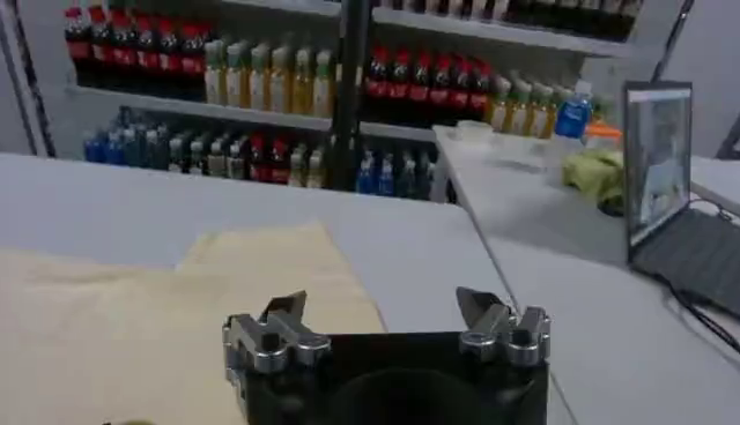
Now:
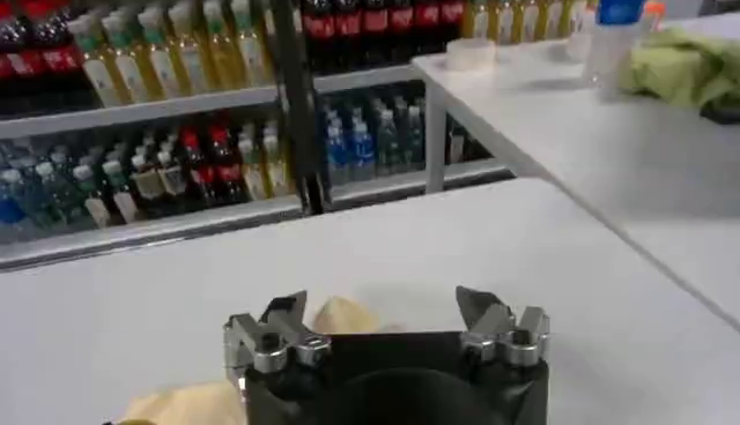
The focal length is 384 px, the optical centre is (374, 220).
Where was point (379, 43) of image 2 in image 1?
[416, 109]
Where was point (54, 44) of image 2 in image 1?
[192, 54]
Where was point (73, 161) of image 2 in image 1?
[171, 134]
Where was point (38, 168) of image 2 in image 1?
[148, 132]
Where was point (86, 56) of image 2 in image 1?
[208, 66]
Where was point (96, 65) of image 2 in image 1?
[213, 74]
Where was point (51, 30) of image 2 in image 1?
[193, 45]
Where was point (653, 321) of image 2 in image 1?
[466, 272]
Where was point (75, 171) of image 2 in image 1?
[171, 142]
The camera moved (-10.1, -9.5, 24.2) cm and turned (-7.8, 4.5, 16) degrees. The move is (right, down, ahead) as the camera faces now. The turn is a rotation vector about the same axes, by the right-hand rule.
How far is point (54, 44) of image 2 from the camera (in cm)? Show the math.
In image 1: (192, 54)
Lens distortion: small
Corrected for the turn = (192, 54) rotated by (7.8, -4.5, -16) degrees = (89, 48)
Parallax in x = 89 - 54 = 35 px
Pixels from centre = 89 - 374 = -285 px
Depth = (focal length · move right - pixels from centre · move ahead) / parallax = (384 · (-10.1) - (-285) · 24.2) / 35 = (-3878.4 - (-6897)) / 35 = 3018.6 / 35 = 86.2 cm
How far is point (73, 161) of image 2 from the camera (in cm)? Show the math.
In image 1: (171, 134)
Lens distortion: small
Corrected for the turn = (171, 134) rotated by (7.8, -4.5, -16) degrees = (99, 142)
Parallax in x = 99 - 73 = 26 px
Pixels from centre = 99 - 374 = -275 px
Depth = (focal length · move right - pixels from centre · move ahead) / parallax = (384 · (-10.1) - (-275) · 24.2) / 26 = (-3878.4 - (-6655)) / 26 = 2776.6 / 26 = 106.8 cm
